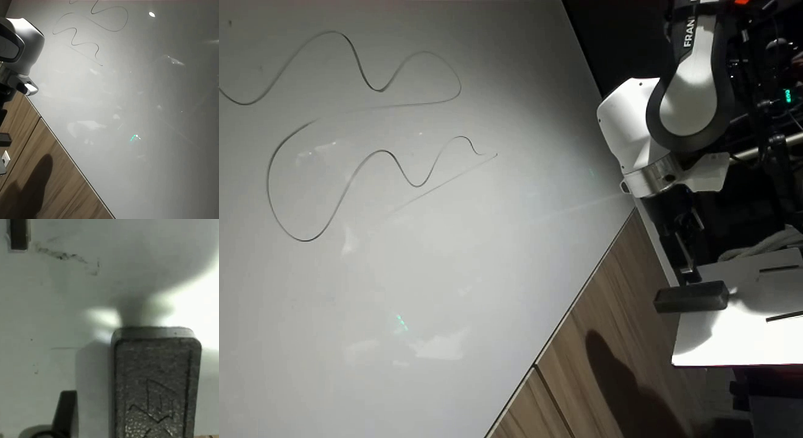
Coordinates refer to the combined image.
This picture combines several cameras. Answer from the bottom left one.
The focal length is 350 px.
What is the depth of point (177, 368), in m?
0.213
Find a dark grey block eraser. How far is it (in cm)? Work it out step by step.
Position in the image: (157, 385)
Opposite edges: (112, 403), (195, 404)
Size in pixels = √((195 - 112)² + (404 - 403)²) = 83 px
Physical size ≈ 5.2 cm
Depth = focal length × physical size / size in pixels = 350 × 5.2 / 83 = 21.9 cm
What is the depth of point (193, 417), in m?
0.221
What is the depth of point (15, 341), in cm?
22.8
